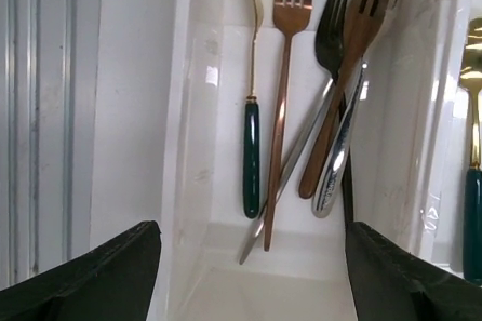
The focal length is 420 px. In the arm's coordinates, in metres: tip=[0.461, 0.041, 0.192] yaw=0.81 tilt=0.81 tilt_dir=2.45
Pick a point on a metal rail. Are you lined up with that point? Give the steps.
Metal rail: pixel (25, 103)
Spot straight below the gripper: (272, 188)
Offset right in the picture ≈ -0.203 m
Offset up in the picture ≈ 0.067 m
Picture right, in the arm's axes = (cos(yaw), sin(yaw)) = (cos(0.81), sin(0.81)) = (0.689, 0.724)
Picture up, in the arm's axes = (-sin(yaw), cos(yaw)) = (-0.724, 0.689)
Move = offset right × picture right + offset up × picture up = -0.203 × (0.689, 0.724) + 0.067 × (-0.724, 0.689) = (-0.188, -0.101) m
Goal = tip + move = (0.461, 0.041) + (-0.188, -0.101) = (0.273, -0.060) m
Length of the move = √((-0.188)² + (-0.101)²) = 0.213 m
Lined up (within 0.02 m)? 0.213 ≥ 0.02, so no
